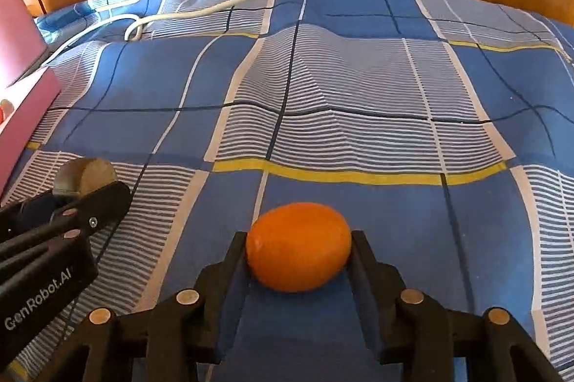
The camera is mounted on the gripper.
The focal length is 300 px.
What's the camera depth reading for the orange at [299, 246]? -> 10 cm
the orange at [299, 246], width -> 4 cm
